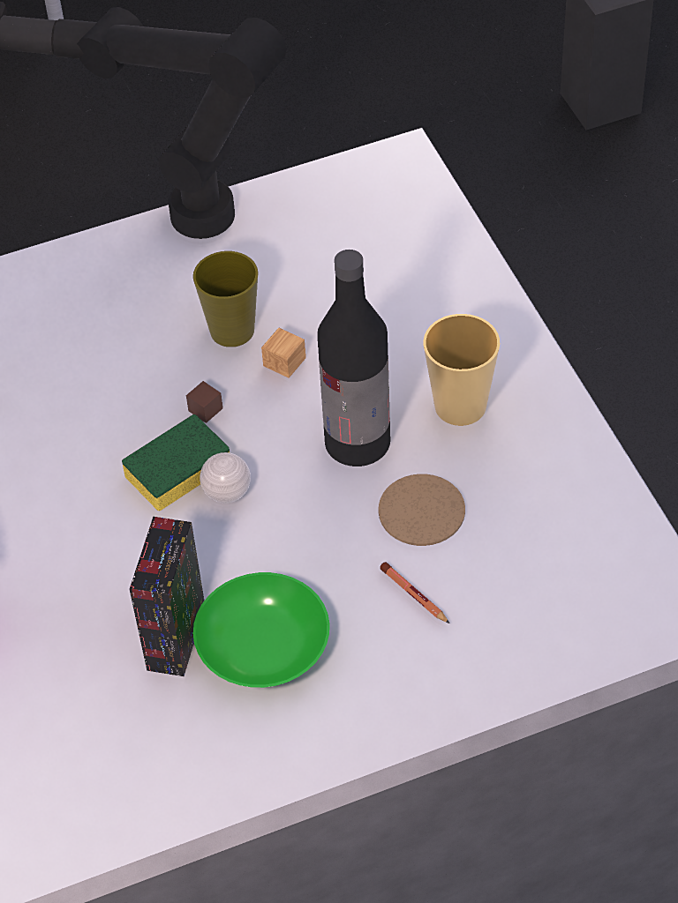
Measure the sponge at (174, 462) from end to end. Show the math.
Physical span ≈ 10.9 cm
Opposite edges: (136, 488), (216, 435)
Span in the image = √((216 − 136)² + (488 − 435)²) = 96 px
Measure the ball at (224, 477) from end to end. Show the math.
Physical span ≈ 5.5 cm
Opposite edges: (207, 495), (242, 460)
Span in the image = √((242 − 207)² + (495 − 460)²) = 49 px
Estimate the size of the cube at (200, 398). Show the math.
Physical span ≈ 4.0 cm
Opposite edges: (192, 389), (216, 414)
Span in the image = √((216 − 192)² + (414 − 389)²) = 35 px
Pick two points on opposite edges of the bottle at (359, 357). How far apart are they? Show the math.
Physical span ≈ 7.4 cm
Opposite edges: (319, 359), (387, 356)
Span in the image = √((387 − 319)² + (359 − 356)²) = 68 px
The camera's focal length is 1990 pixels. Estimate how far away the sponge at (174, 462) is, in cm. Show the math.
Distance = focal length × physical span / span in the image = 1990 × 10.9 / 96 = 225.9 cm
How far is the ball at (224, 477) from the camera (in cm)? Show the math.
Distance = focal length × physical span / span in the image = 1990 × 5.5 / 49 = 223.4 cm
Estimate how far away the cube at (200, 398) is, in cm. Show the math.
Distance = focal length × physical span / span in the image = 1990 × 4.0 / 35 = 227.4 cm
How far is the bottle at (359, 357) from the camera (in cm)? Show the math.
Distance = focal length × physical span / span in the image = 1990 × 7.4 / 68 = 216.6 cm
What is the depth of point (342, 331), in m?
2.105
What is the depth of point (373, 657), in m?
2.108
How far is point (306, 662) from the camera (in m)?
2.087
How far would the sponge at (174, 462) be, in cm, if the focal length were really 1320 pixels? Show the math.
Distance = focal length × physical span / span in the image = 1320 × 10.9 / 96 = 149.9 cm
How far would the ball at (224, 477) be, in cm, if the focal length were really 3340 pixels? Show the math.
Distance = focal length × physical span / span in the image = 3340 × 5.5 / 49 = 374.9 cm
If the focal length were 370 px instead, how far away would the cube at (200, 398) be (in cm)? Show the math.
Distance = focal length × physical span / span in the image = 370 × 4.0 / 35 = 42.3 cm
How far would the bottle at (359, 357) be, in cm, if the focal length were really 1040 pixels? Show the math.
Distance = focal length × physical span / span in the image = 1040 × 7.4 / 68 = 113.2 cm
